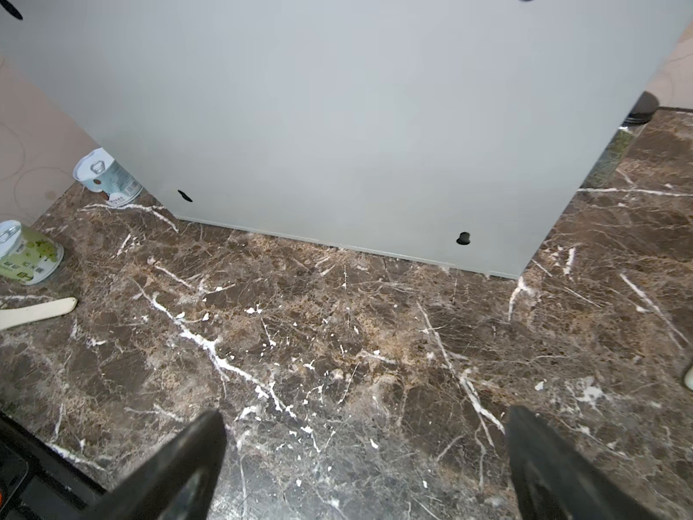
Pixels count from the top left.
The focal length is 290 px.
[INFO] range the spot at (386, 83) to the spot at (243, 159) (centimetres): 18.2
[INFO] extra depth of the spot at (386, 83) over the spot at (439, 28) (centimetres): 3.7
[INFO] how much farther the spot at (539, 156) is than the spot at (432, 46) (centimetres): 3.6
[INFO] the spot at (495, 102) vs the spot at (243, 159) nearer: spot at (495, 102)
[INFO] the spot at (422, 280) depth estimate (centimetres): 37.0
